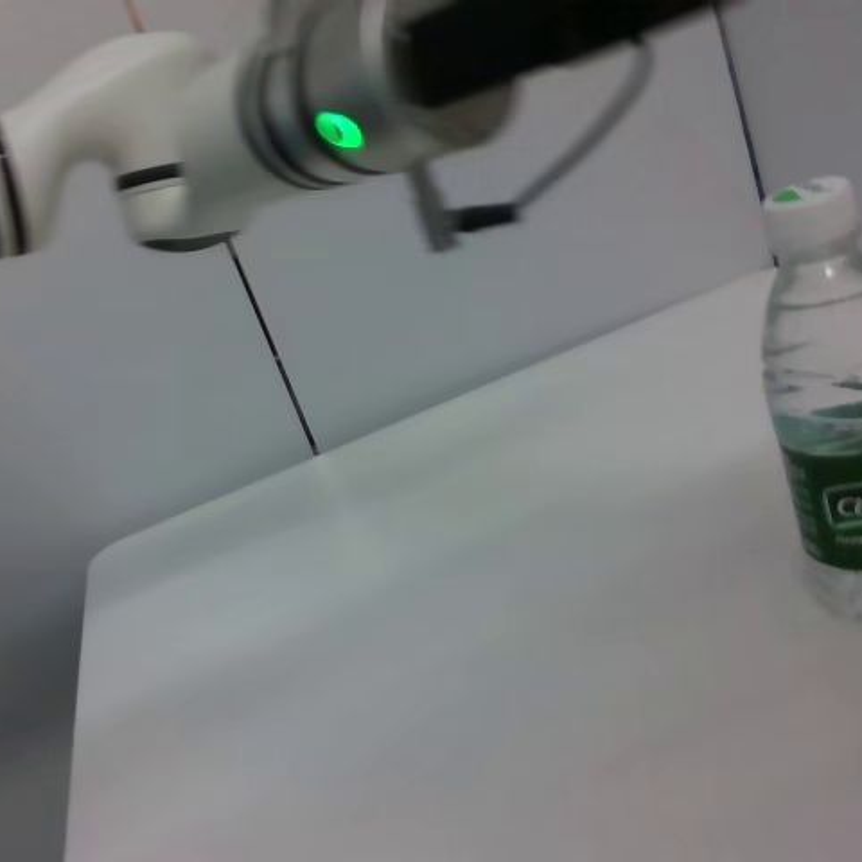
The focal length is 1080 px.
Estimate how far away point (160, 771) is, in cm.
54.0
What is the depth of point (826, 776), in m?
0.390
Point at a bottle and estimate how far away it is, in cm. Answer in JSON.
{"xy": [841, 422], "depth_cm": 41.6}
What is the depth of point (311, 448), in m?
0.886
